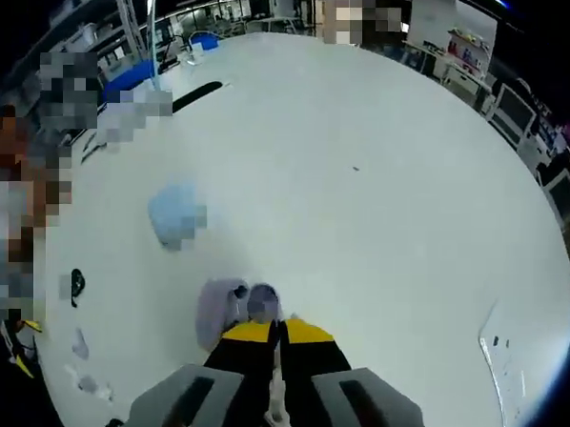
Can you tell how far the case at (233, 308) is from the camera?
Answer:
11.2 centimetres
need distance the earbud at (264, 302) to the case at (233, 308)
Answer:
2.0 centimetres
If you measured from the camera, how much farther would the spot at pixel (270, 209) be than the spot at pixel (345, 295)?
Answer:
4.0 centimetres
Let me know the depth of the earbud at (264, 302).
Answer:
11.5 centimetres
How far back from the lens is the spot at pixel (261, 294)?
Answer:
12.6 centimetres
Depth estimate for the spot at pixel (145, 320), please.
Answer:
11.9 centimetres
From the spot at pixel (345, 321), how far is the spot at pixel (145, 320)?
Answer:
15.8 centimetres
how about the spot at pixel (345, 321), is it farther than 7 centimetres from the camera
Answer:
yep
